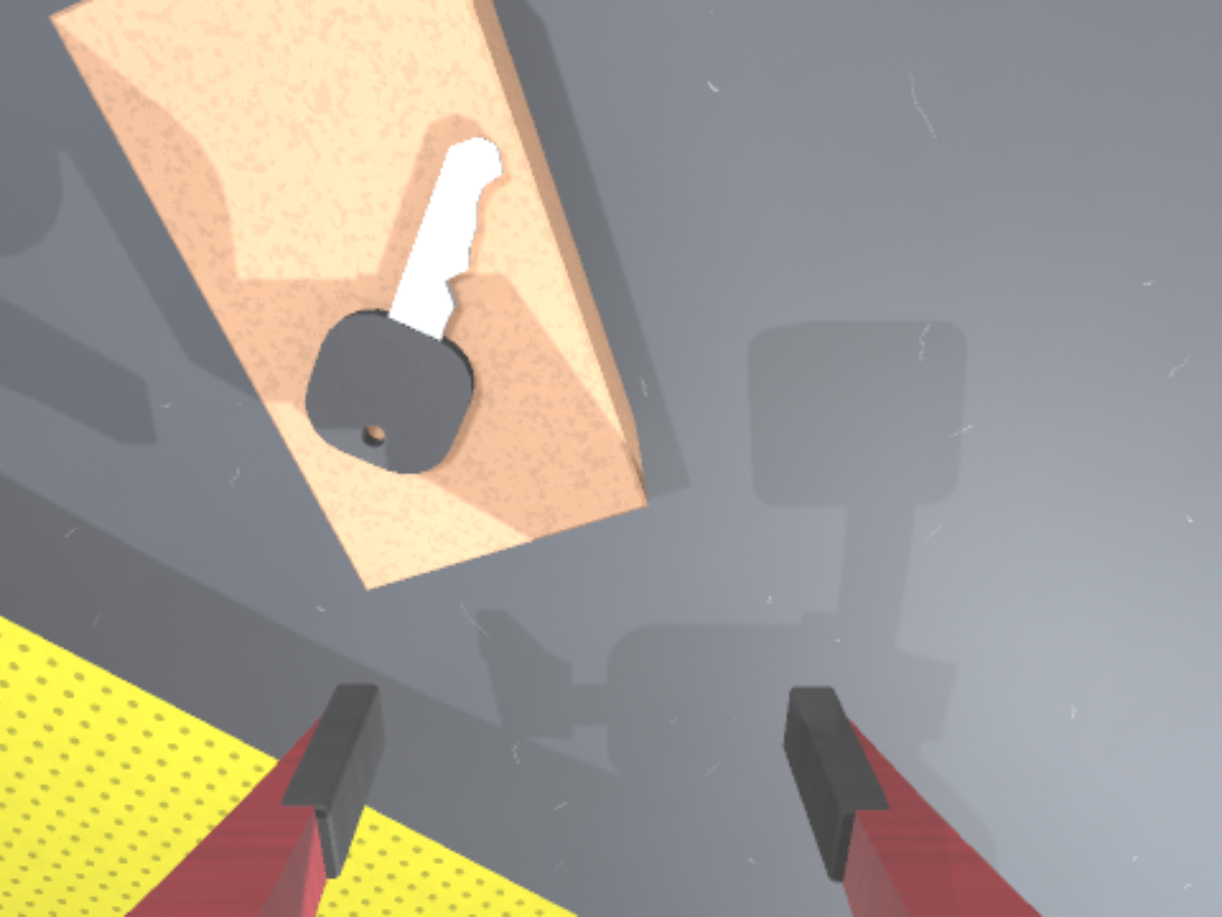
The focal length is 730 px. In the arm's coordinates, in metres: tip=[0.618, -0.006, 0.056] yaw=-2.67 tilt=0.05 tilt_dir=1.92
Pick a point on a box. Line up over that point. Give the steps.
Box: pixel (329, 225)
Where the gripper would land: (585, 559)
Offset right in the image ≈ -0.040 m
Offset up in the image ≈ 0.088 m
Image right, in the arm's axes = (cos(yaw), sin(yaw)) = (cos(-2.67), sin(-2.67)) = (-0.891, -0.454)
Image up, in the arm's axes = (-sin(yaw), cos(yaw)) = (0.454, -0.891)
Move = offset right × image right + offset up × image up = -0.040 × (-0.891, -0.454) + 0.088 × (0.454, -0.891) = (0.076, -0.060) m
Target = tip + move = (0.618, -0.006) + (0.076, -0.060) = (0.694, -0.066) m
Length of the move = √(0.076² + (-0.060)²) = 0.097 m
Lined up to begin with (within 0.02 m)? 0.097 ≥ 0.02, so no
